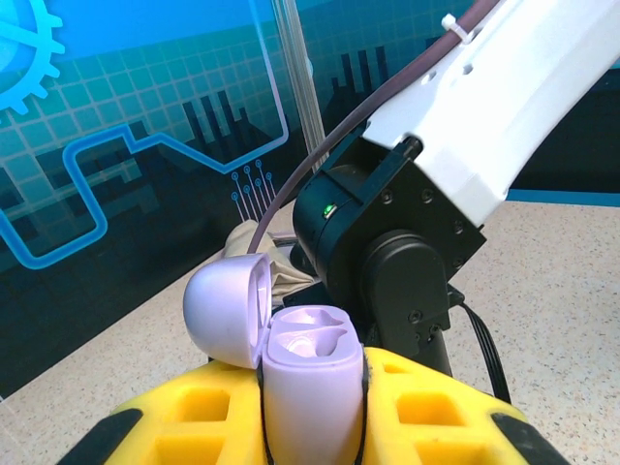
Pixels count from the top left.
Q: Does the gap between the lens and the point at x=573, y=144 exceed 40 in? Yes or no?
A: No.
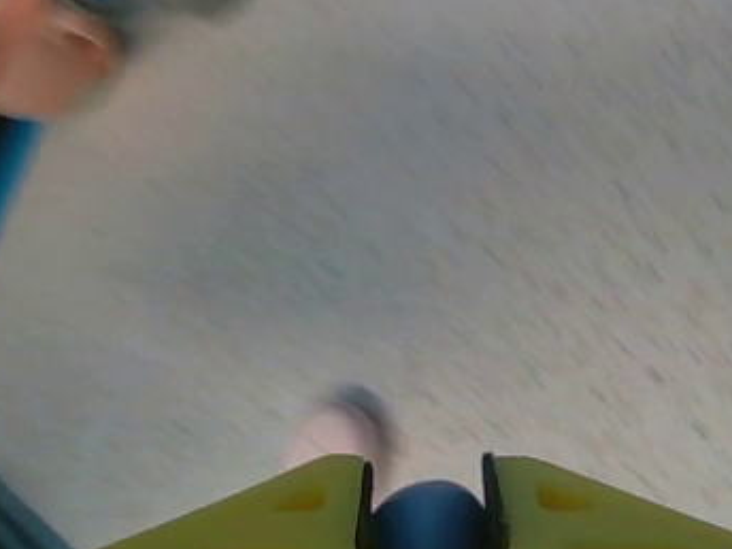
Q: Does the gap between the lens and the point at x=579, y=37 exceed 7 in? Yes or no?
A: Yes.
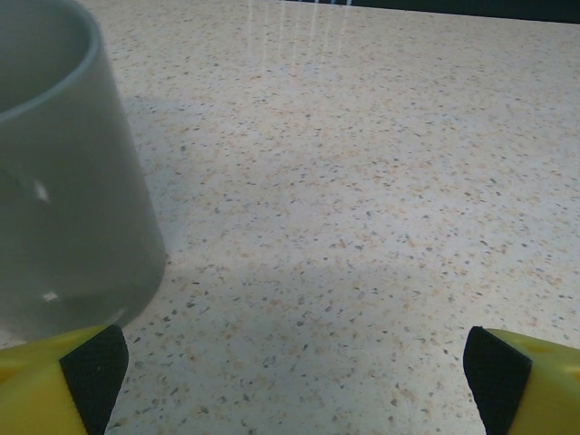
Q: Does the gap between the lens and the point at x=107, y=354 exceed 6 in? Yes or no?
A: No.
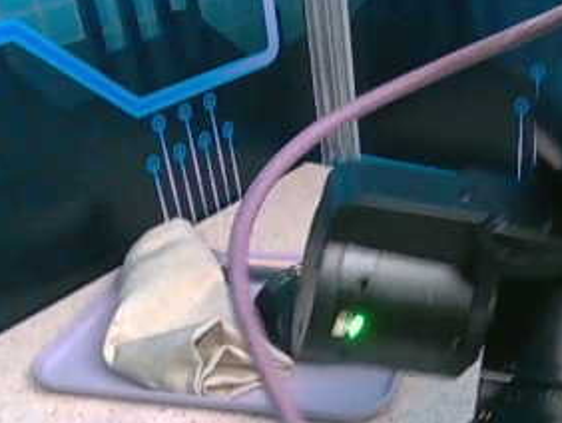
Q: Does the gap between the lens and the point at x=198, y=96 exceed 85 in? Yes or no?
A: No.
